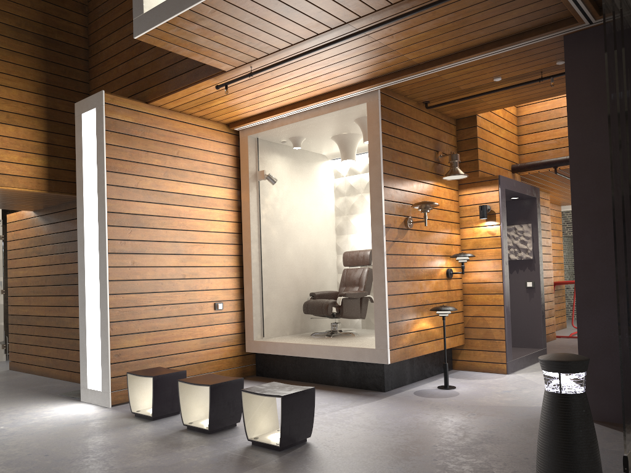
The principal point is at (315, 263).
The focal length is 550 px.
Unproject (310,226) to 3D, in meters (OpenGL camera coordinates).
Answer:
(-0.06, 0.50, -7.38)

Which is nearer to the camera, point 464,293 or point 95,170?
point 95,170

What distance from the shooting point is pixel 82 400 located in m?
5.58

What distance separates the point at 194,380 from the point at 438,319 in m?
2.93

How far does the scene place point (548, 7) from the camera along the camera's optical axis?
391cm

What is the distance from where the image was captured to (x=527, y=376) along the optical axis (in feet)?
20.1

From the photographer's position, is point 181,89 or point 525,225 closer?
point 181,89

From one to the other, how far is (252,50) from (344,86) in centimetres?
122

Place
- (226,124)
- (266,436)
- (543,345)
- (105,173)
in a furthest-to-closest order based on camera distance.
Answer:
(543,345), (226,124), (105,173), (266,436)

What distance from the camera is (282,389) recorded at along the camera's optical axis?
12.9ft

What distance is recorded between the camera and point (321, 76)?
5094mm

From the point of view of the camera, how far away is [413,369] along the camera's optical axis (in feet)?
19.7

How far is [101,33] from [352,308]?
14.2 feet

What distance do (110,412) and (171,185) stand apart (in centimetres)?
240

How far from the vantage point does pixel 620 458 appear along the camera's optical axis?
11.1ft

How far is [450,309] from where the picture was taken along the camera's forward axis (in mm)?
5549

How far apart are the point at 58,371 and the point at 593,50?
6.79 meters

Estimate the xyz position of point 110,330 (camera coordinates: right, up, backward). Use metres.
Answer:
(-1.98, -0.65, -5.28)

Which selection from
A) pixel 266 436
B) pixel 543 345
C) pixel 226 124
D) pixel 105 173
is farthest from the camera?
pixel 543 345

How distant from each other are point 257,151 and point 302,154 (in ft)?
2.81

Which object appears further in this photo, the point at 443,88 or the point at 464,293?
the point at 464,293

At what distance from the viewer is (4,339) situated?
29.2 ft

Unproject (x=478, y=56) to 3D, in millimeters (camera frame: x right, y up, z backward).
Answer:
(1371, 1741, -4591)
